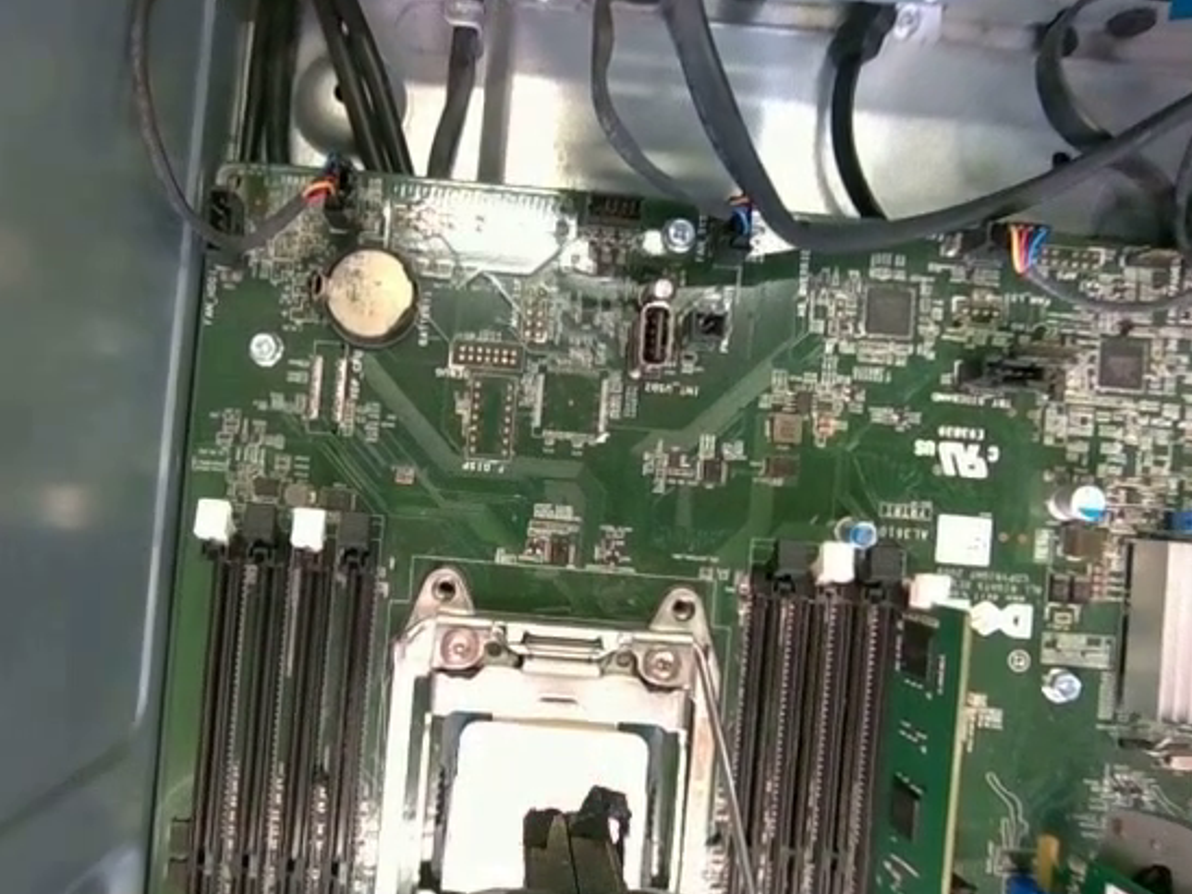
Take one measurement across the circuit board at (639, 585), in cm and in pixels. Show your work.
Physical size ≈ 22.7 cm
Endpoints: (177, 585), (1125, 585)
Size in pixels = 1125 - 177 = 948 px
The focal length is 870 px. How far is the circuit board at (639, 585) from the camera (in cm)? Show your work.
Depth = focal length * physical size / size in pixels = 870 * 22.7 / 948 = 20.8 cm
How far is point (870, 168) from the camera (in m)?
0.221
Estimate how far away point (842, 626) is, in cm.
20.1
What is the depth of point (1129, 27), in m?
0.223
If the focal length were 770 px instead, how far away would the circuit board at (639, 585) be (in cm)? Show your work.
Depth = focal length * physical size / size in pixels = 770 * 22.7 / 948 = 18.4 cm
